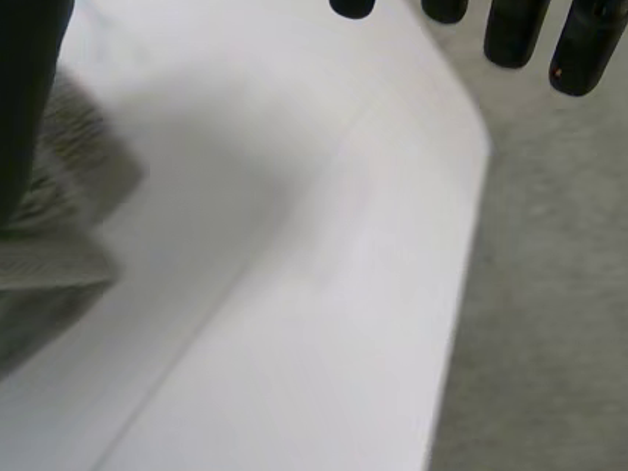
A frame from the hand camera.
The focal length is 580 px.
The surface at (353, 40) sits 40.4 cm from the camera.
The surface at (65, 448) lies at a distance from the surface at (186, 398) of about 4.0 cm.
The photo places the surface at (103, 464) at a depth of 15.9 cm.
The camera's distance to the surface at (196, 429) comes out to 18.3 cm.
Seen from the camera, the surface at (447, 290) lies at a depth of 35.4 cm.
The distance from the surface at (103, 464) to the surface at (447, 290) is 24.1 cm.
In this photo, of the surface at (65, 448) and the surface at (455, 43), the one closer to the camera is the surface at (65, 448).
The camera sees the surface at (186, 398) at a depth of 18.5 cm.
